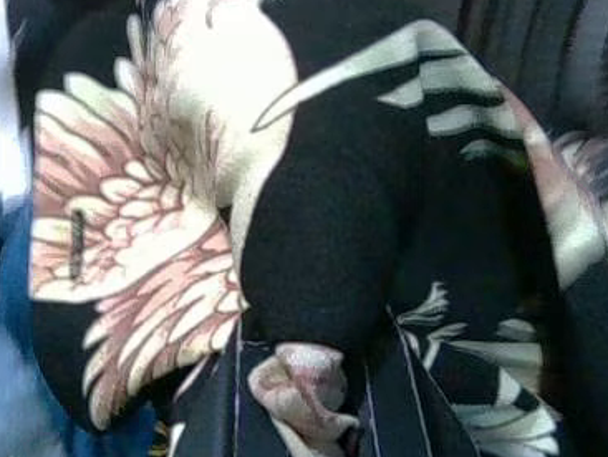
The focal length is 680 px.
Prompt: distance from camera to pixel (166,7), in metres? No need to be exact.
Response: The camera sees pixel (166,7) at a depth of 0.11 m.

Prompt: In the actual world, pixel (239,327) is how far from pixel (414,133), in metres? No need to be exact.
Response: The Euclidean distance from pixel (239,327) to pixel (414,133) measures 0.04 m.

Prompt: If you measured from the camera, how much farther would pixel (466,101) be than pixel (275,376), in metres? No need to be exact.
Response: With pixel (275,376) set to zero depth, pixel (466,101) sits at 0.03 m.

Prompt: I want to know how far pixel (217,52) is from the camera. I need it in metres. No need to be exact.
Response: Seen from the camera, pixel (217,52) lies at a depth of 0.10 m.

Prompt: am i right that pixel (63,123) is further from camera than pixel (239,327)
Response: yes

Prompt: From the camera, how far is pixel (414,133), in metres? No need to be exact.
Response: In camera coordinates, pixel (414,133) has a depth of 0.10 m.

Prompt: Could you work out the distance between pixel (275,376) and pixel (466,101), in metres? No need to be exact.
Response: Straight-line distance, pixel (275,376) to pixel (466,101): 0.05 m.

